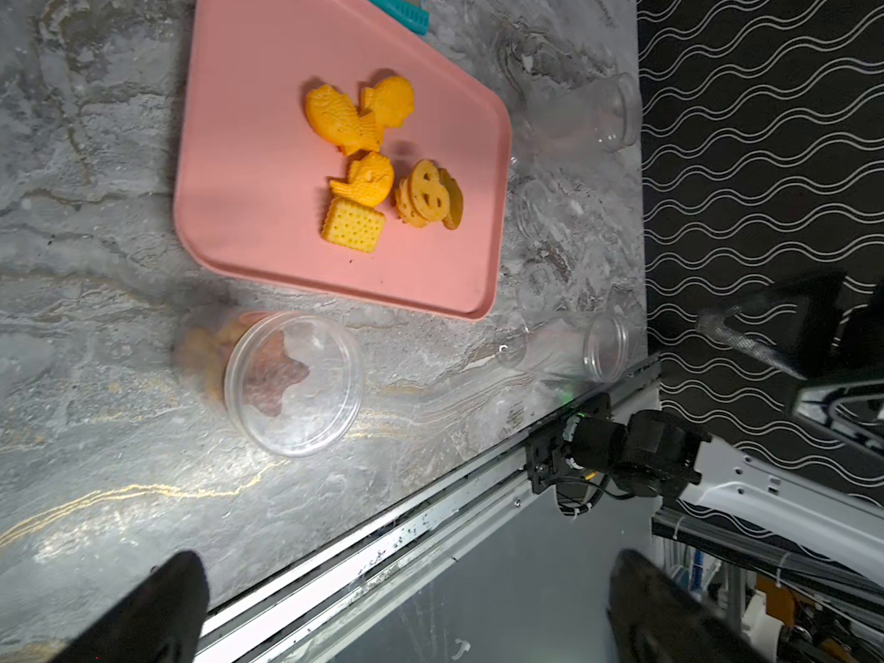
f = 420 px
- In the image seen by the wrist camera, must the arm shift upward or downward to aim at the tray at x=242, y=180?
- In the picture, up.
- how far is the tray in front of gripper along the direction its pointing
I need it in mm.
- Close to 242 millimeters.
- For the tray, what's the left/right correction for the gripper? I need it in mm.
- 115 millimeters to the left.
